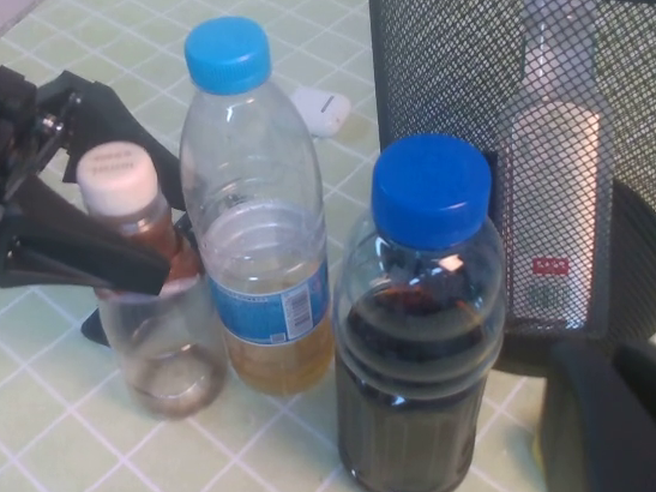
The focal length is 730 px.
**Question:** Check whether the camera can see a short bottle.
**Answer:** yes

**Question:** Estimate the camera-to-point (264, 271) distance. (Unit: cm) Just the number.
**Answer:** 33.9

